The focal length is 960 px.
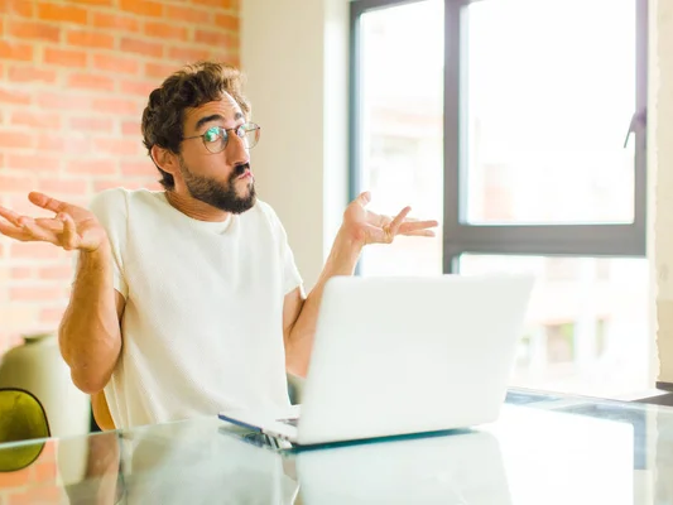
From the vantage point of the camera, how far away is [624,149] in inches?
119

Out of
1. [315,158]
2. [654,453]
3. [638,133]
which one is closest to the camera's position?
[654,453]

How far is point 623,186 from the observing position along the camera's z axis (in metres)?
3.03

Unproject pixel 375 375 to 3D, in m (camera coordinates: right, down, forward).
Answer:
(0.05, 0.17, 1.32)

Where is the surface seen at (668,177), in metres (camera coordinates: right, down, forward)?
(0.85, -0.19, 2.48)

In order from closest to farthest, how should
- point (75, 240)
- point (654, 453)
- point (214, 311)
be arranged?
point (654, 453) < point (75, 240) < point (214, 311)

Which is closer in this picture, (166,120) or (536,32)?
(166,120)

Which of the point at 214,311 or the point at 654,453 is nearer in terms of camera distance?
the point at 654,453

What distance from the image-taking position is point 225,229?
2184mm

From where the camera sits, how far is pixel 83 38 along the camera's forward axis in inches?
141

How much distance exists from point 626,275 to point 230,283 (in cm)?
152

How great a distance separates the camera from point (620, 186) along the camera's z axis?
3.04 metres

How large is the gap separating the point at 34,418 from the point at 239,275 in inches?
23.0

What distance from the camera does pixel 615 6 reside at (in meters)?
3.03

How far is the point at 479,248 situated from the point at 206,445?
222 centimetres

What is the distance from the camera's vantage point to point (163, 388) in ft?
6.51

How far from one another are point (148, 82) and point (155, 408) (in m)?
2.11

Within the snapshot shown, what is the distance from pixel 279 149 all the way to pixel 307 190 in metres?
0.23

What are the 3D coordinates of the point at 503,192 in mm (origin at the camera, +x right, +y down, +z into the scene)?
(593, -213, 3422)

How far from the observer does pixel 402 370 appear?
134 centimetres

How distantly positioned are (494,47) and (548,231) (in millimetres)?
727

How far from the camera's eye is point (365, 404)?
1319 millimetres

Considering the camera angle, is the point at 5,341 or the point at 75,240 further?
the point at 5,341
